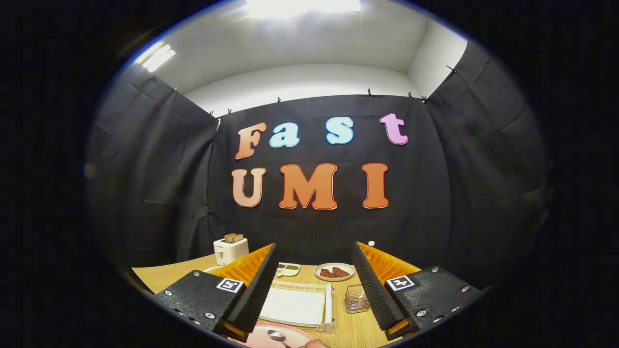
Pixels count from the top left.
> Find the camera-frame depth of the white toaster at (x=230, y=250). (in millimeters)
Around 564mm.
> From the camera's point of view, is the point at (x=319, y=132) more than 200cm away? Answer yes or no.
No.
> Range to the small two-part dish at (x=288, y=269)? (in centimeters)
Looks like 63.6cm.
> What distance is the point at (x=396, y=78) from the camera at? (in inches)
About 55.0in.
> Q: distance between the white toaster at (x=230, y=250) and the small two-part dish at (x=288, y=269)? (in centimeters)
approx 29.0cm
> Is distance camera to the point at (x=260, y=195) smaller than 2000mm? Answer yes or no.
Yes.
